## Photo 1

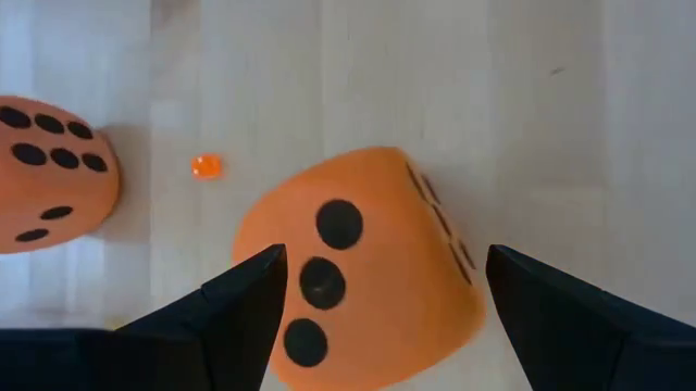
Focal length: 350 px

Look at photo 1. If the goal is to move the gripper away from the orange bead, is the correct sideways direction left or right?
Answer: right
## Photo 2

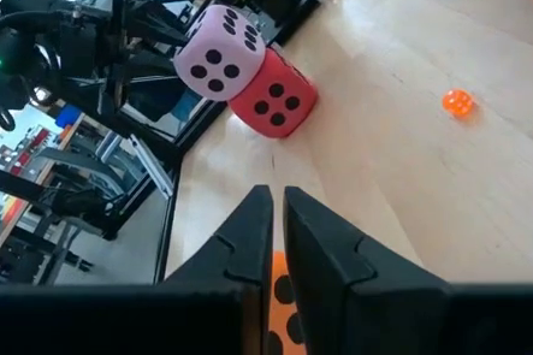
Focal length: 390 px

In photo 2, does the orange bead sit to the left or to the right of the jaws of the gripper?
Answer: right
